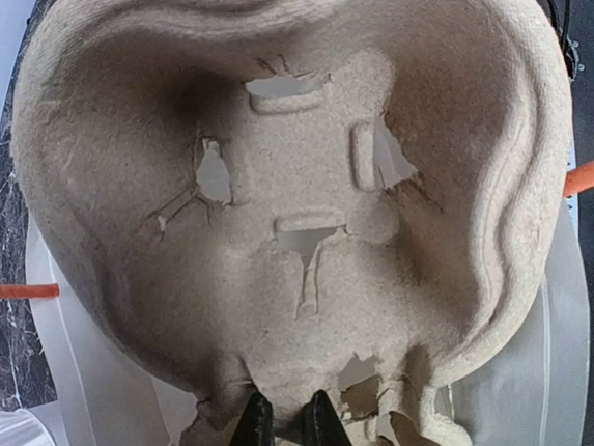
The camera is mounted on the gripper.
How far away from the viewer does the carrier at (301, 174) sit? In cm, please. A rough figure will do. 10
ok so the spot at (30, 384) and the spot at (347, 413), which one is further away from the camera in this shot spot at (30, 384)
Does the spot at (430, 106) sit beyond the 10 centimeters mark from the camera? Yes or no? no
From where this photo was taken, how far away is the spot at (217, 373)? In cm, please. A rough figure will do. 9
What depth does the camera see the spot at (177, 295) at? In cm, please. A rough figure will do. 9
